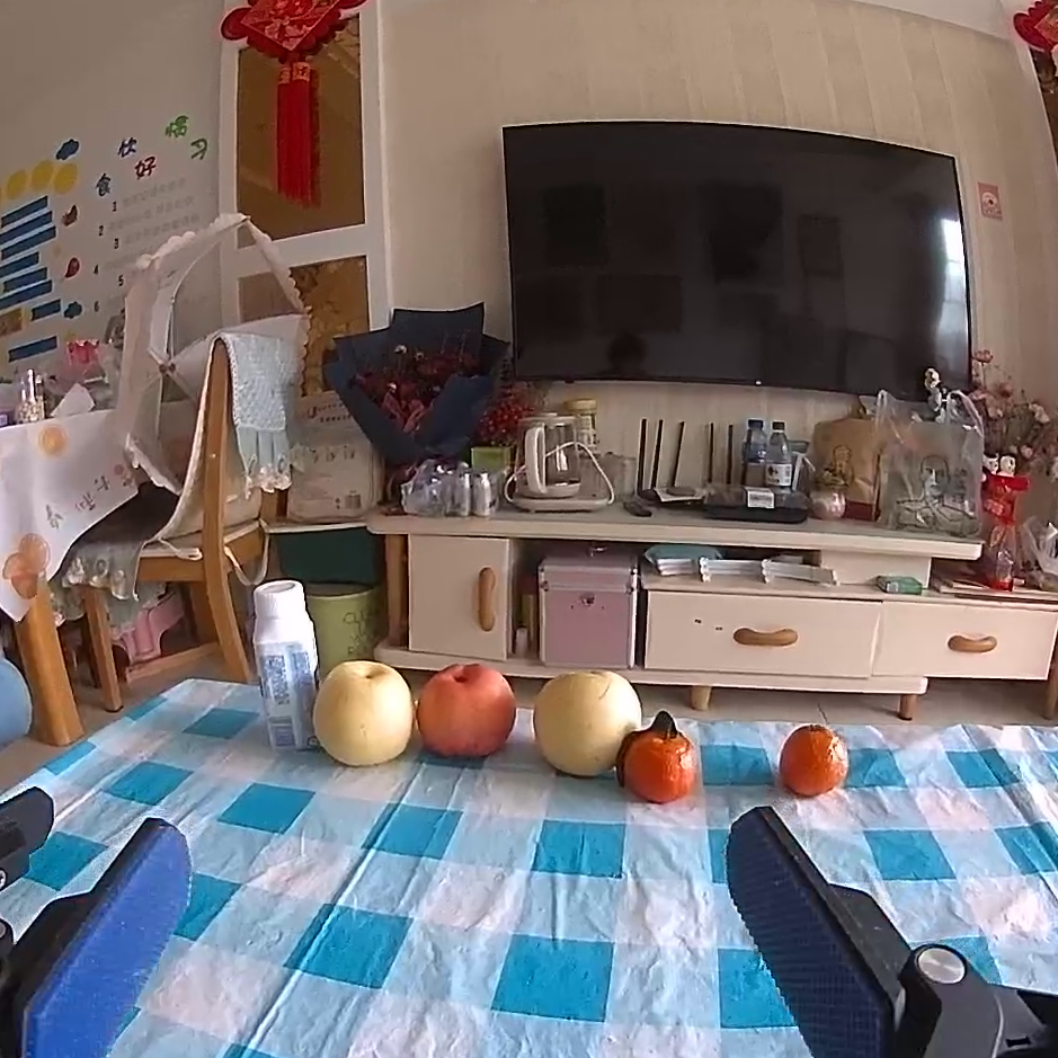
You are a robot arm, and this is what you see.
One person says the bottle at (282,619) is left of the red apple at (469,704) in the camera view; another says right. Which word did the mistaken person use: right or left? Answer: Right
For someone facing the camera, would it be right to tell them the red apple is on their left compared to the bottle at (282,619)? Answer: Yes
